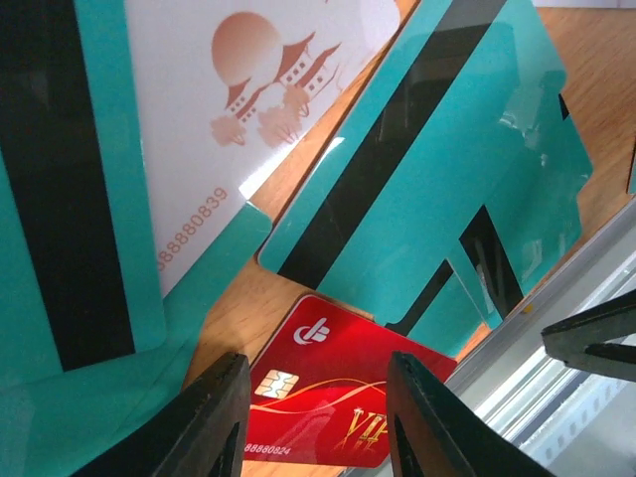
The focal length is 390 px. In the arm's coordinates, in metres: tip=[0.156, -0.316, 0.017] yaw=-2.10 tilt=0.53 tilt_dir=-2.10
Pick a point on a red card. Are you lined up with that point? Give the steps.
Red card: at (319, 375)
Going straight down, the gripper lands at: (299, 349)
Gap right in the picture ≈ 0.006 m
Gap up in the picture ≈ -0.013 m
Picture right, in the arm's axes = (cos(yaw), sin(yaw)) = (cos(-2.10), sin(-2.10)) = (-0.505, -0.863)
Picture up, in the arm's axes = (-sin(yaw), cos(yaw)) = (0.863, -0.505)
Move = gap right * picture right + gap up * picture up = 0.006 * (-0.505, -0.863) + (-0.013) * (0.863, -0.505) = (-0.014, 0.001) m
Target = tip + move = (0.156, -0.316) + (-0.014, 0.001) = (0.142, -0.315) m
Length of the move = sqrt((-0.014)^2 + 0.001^2) = 0.014 m
Lined up (within 0.02 m)? 0.014 < 0.02, so yes
